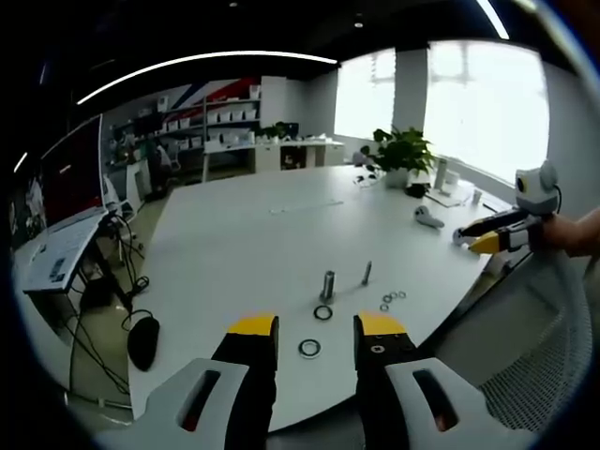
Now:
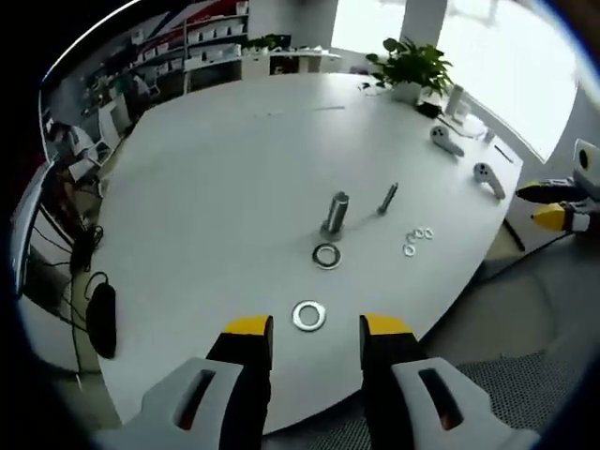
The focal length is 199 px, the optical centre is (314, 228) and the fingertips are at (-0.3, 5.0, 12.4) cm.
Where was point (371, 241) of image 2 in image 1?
[356, 303]
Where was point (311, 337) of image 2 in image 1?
[312, 363]
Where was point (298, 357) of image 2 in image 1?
[301, 375]
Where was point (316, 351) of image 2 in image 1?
[315, 371]
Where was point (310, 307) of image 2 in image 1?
[310, 344]
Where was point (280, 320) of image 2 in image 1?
[288, 351]
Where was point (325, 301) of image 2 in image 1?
[322, 340]
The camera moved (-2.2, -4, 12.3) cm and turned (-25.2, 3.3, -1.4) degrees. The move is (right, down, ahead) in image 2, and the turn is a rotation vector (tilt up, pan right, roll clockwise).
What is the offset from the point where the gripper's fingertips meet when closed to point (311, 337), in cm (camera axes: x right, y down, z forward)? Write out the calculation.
Same point in image 1: (312, 363)
Lens distortion: too large to triangulate
Depth ≈ 18.9 cm
Right of the camera ≈ -0.3 cm
Down from the camera ≈ 11.6 cm
From the fingertips = (right, down, depth) - fingertips = (-0.3, 11.6, 18.9) - (-0.3, 5.0, 12.4) = (0.0, 6.6, 6.5) cm
Between the fingers? no
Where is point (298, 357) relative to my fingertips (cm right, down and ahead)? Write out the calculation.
Same point in image 1: (301, 375)
Lens distortion: too large to triangulate
Depth ≈ 17.5 cm
Right of the camera ≈ -1.6 cm
Down from the camera ≈ 13.4 cm
From the fingertips = (right, down, depth) - fingertips = (-1.6, 13.4, 17.5) - (-0.3, 5.0, 12.4) = (-1.3, 8.4, 5.1) cm
Between the fingers? no
